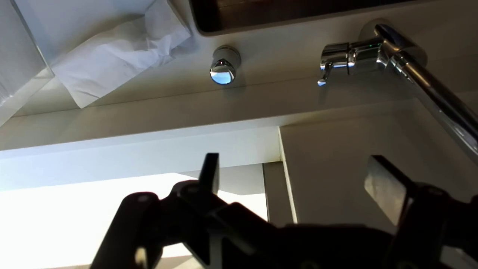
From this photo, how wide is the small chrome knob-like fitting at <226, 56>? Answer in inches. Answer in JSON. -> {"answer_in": 1.6}
